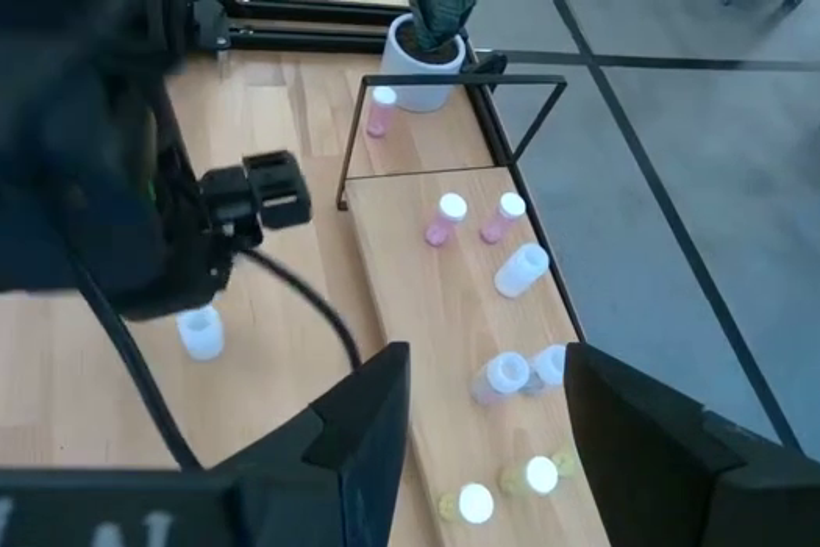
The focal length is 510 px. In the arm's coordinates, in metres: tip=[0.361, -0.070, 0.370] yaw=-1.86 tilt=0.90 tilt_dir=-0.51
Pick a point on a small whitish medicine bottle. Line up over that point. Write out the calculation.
Small whitish medicine bottle: at (505, 374)
Where the gripper would land: (326, 506)
Gap right in the picture ≈ 0.127 m
Gap up in the picture ≈ 0.095 m
Picture right, in the arm's axes = (cos(yaw), sin(yaw)) = (cos(-1.86), sin(-1.86)) = (-0.285, -0.958)
Picture up, in the arm's axes = (-sin(yaw), cos(yaw)) = (0.958, -0.285)
Move = gap right × picture right + gap up × picture up = 0.127 × (-0.285, -0.958) + 0.095 × (0.958, -0.285) = (0.055, -0.149) m
Goal = tip + move = (0.361, -0.070) + (0.055, -0.149) = (0.416, -0.219) m
Distance to move = √(0.055² + (-0.149)²) = 0.159 m
Already lined up (within 0.02 m)? 0.159 ≥ 0.02, so no
